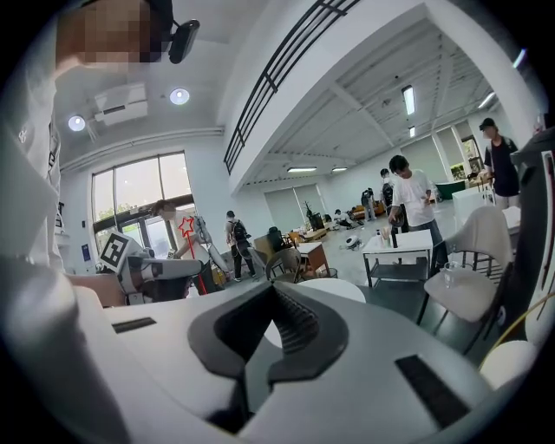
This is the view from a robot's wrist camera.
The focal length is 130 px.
<question>If you measured straight from the surface at [325, 125] to the surface at [321, 118] with a ruler, what would you get? (Unit: meters)</question>
<answer>The actual distance between the surface at [325, 125] and the surface at [321, 118] is close to 0.31 m.</answer>
<question>Guess how far the surface at [338, 199] is from the lens. (Unit: meters)</question>
<answer>From the viewpoint of this photo, the surface at [338, 199] is 6.05 m away.</answer>
<question>From where this photo was taken, how far away is the surface at [386, 304]? (Unit: meters)</question>
<answer>The z-distance from the camera to the surface at [386, 304] is 0.94 m.</answer>
<question>the depth at the surface at [203, 166]? (Unit: meters)</question>
<answer>By my estimate, the surface at [203, 166] is 4.21 m from the camera.</answer>
<question>Is it the surface at [339, 162] or the surface at [173, 147] that's farther from the camera?</question>
<answer>Looking at the surface at [339, 162] and the surface at [173, 147], the one further back is the surface at [339, 162].</answer>
